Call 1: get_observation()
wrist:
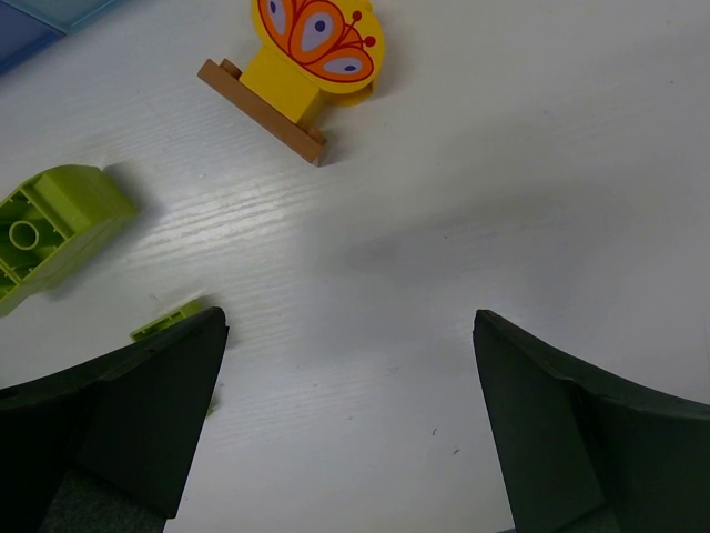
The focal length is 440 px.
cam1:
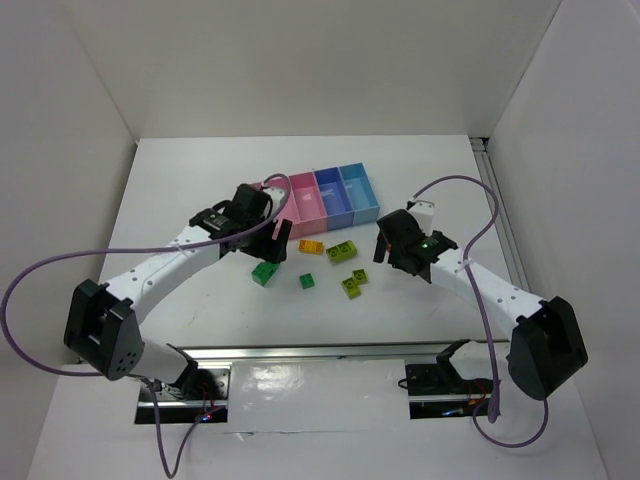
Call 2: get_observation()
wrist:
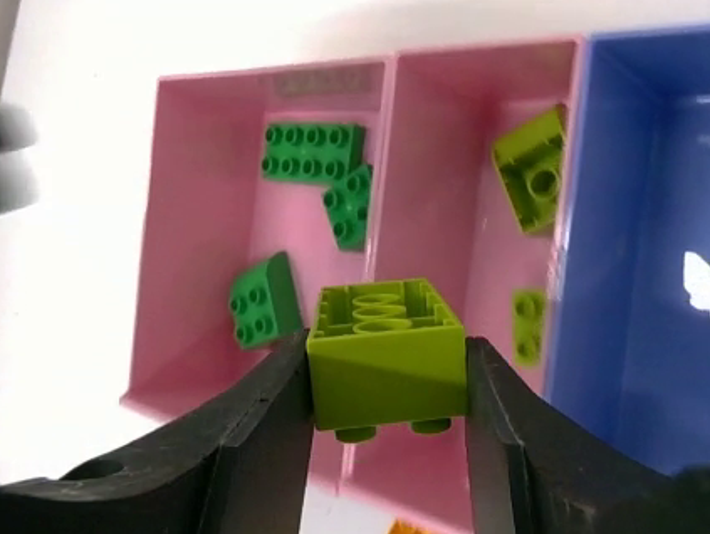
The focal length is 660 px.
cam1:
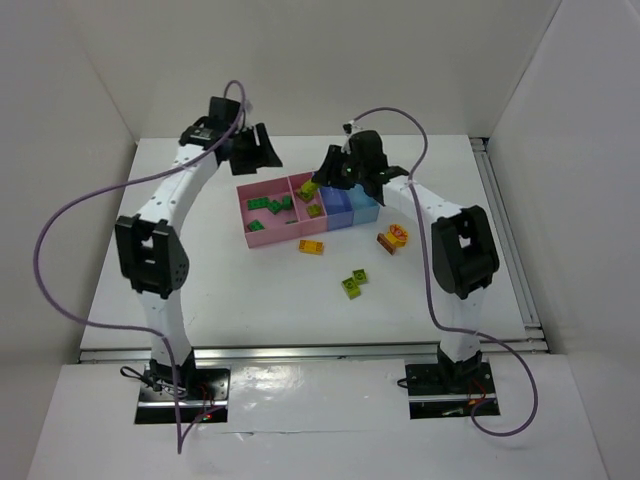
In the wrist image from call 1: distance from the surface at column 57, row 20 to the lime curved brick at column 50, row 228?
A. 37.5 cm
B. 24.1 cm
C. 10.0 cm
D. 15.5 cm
C
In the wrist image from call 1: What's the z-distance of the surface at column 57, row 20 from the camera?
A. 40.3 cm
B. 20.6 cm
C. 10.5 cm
B
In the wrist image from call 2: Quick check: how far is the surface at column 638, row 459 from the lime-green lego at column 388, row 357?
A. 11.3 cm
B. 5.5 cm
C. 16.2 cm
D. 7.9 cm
C
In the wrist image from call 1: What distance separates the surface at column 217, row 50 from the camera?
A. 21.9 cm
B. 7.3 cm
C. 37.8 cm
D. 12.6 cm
A
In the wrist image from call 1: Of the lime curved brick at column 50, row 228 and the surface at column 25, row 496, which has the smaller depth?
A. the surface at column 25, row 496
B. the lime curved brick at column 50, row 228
A
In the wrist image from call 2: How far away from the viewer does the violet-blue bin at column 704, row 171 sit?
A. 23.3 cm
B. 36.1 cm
A
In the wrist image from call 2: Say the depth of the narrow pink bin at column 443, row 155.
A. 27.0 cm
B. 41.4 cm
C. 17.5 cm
A
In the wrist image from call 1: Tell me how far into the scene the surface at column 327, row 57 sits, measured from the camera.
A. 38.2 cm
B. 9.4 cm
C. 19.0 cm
C
